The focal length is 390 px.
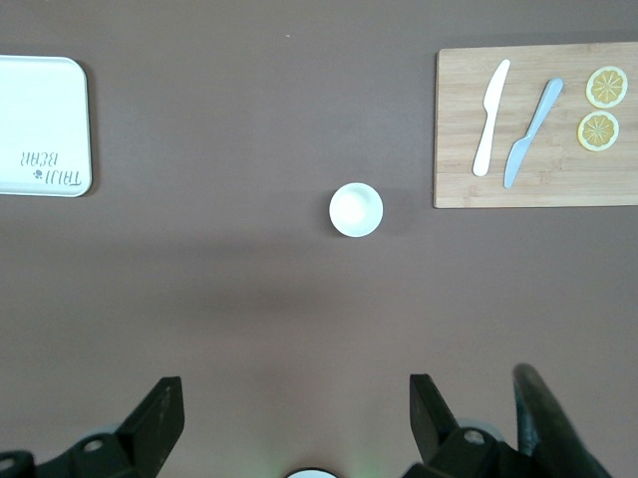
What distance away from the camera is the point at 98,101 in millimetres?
622

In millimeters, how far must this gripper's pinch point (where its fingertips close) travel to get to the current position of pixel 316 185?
488

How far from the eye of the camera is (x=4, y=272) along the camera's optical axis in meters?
0.675

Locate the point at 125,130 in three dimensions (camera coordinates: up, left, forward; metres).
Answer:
(0.180, 0.321, 0.627)

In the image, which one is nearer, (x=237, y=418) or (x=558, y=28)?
(x=558, y=28)

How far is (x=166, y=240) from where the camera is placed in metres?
0.652

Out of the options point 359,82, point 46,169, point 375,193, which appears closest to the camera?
point 375,193

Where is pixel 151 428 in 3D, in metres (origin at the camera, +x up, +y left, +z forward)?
(-0.060, 0.054, 0.121)

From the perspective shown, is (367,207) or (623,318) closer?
(367,207)

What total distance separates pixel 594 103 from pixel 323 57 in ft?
1.376

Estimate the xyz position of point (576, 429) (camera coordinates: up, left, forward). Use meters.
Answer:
(-0.333, -0.450, 0.672)

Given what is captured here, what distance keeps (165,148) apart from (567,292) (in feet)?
2.310

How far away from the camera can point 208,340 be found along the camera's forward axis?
0.677m

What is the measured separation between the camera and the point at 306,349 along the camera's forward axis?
67.1 cm

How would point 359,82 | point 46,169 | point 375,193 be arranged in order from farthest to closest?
point 46,169 → point 359,82 → point 375,193

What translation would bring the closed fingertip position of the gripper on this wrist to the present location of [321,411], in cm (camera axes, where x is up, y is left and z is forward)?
(-24.7, -1.1, 52.5)

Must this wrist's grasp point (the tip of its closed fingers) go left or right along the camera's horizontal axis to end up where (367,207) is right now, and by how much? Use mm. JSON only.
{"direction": "right", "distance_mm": 80}

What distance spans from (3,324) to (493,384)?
880 millimetres

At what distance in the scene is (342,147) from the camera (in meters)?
0.617

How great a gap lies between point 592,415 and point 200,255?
733mm

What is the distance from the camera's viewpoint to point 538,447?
0.098 metres

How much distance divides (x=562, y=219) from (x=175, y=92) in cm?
65.5

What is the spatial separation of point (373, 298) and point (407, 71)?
36.7 cm

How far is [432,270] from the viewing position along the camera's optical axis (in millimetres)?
640

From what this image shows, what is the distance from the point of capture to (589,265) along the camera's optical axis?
626 millimetres

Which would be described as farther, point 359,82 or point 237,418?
point 237,418

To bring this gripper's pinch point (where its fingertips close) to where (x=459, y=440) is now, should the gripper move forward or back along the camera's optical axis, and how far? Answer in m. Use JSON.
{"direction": "back", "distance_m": 0.060}
